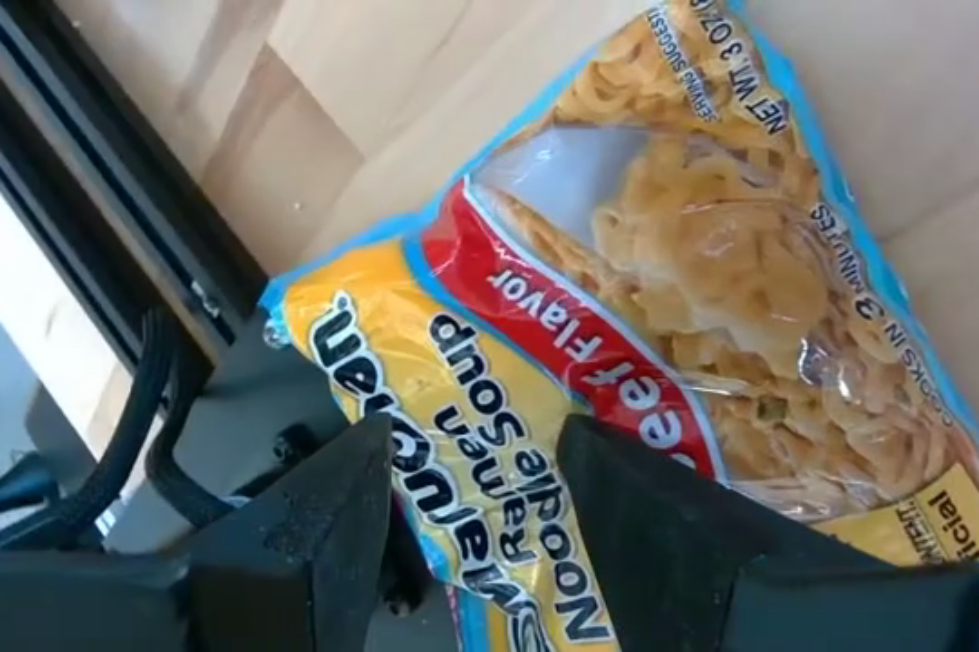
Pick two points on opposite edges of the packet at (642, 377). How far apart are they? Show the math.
Actual size ≈ 9.0 cm
Edge pixels: (404, 502), (879, 254)
Size in pixels = √((879 − 404)² + (502 − 254)²) = 536 px
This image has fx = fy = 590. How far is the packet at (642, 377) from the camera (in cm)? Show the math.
Distance from the camera = focal length × actual size ÷ size in pixels = 590 × 9.0 ÷ 536 = 9.9 cm
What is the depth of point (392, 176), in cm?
14.2
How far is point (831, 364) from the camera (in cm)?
9.3
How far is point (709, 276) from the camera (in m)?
0.096
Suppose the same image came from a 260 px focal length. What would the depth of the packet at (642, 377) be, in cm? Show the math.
Distance from the camera = focal length × actual size ÷ size in pixels = 260 × 9.0 ÷ 536 = 4.4 cm
